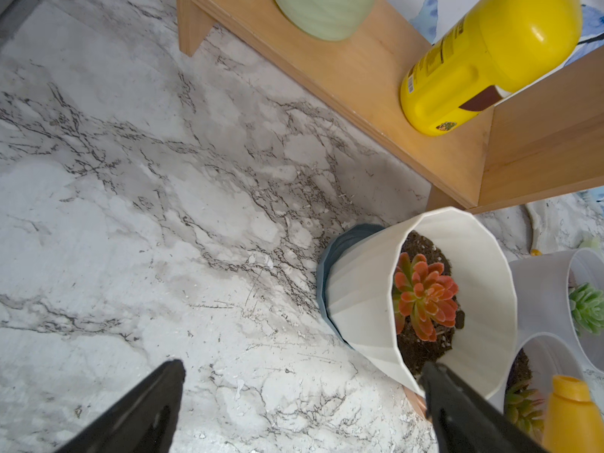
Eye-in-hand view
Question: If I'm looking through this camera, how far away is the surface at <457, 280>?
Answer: I'd estimate 25.4 cm.

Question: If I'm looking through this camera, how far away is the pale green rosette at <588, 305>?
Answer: I'd estimate 28.9 cm.

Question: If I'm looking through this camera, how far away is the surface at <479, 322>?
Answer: I'd estimate 23.2 cm.

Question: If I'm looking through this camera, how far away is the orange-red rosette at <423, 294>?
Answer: I'd estimate 20.0 cm.

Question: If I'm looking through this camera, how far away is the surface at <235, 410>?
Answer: I'd estimate 22.9 cm.

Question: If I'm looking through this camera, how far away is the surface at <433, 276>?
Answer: I'd estimate 20.2 cm.

